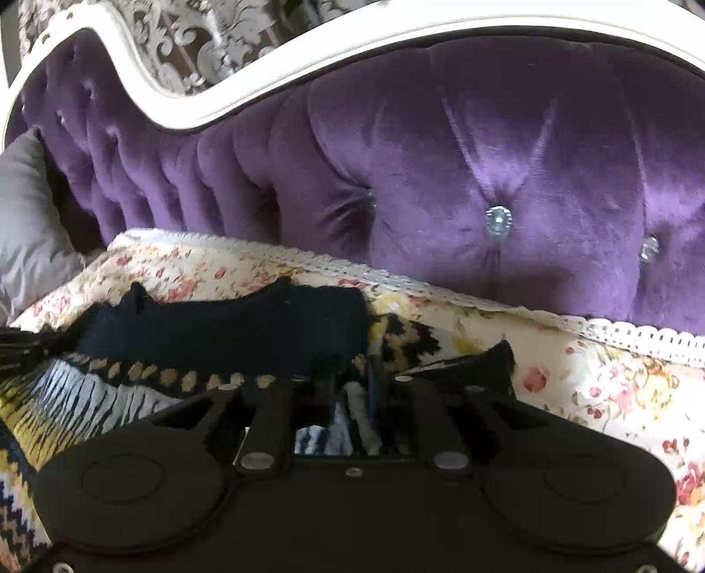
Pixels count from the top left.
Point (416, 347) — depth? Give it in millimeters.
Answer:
Around 166 mm
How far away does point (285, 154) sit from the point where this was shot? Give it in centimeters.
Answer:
Around 22.8 cm
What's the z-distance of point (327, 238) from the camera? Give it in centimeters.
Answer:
Around 24.3 cm
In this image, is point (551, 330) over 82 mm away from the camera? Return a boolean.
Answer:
True
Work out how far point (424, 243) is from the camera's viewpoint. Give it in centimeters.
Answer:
Around 19.9 cm
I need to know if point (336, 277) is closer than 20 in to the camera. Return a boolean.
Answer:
True
